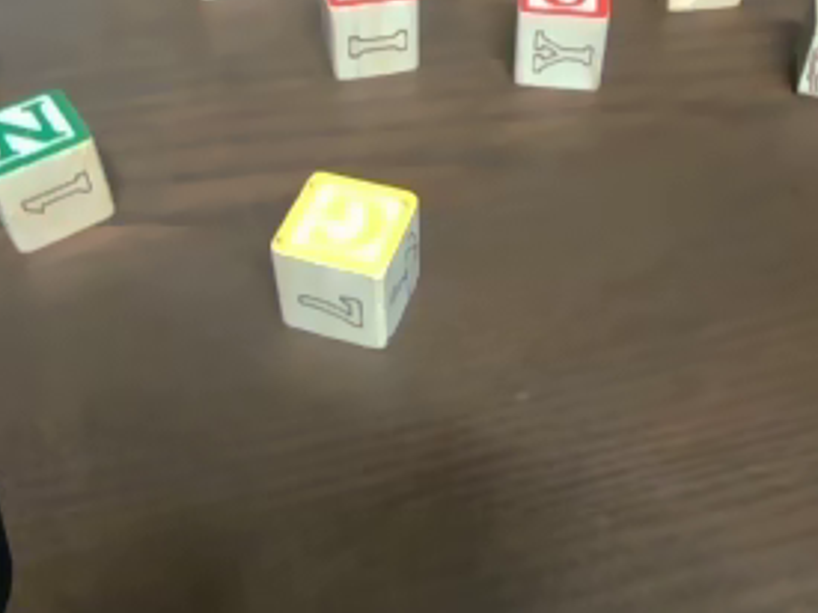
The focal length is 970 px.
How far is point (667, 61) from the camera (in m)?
0.348
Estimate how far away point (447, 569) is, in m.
0.212
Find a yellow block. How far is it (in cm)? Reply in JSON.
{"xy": [349, 218], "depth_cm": 24.7}
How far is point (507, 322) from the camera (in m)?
0.261
